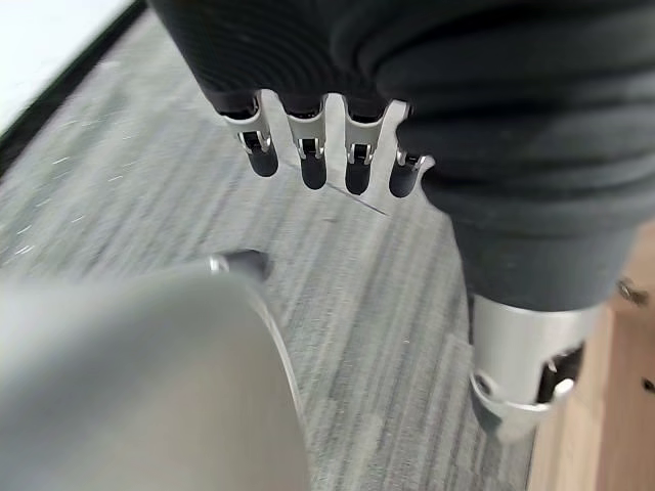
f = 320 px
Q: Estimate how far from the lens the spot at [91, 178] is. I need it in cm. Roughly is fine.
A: 58 cm from the camera.
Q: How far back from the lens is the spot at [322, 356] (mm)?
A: Estimated at 623 mm.
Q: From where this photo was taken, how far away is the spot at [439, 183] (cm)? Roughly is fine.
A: 6 cm or so.
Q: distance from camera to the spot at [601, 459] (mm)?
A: The camera is 682 mm from the spot at [601, 459].
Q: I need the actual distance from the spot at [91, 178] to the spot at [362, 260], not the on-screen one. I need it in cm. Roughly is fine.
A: That's roughly 53 cm.
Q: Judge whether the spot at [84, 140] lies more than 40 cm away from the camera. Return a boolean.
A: true
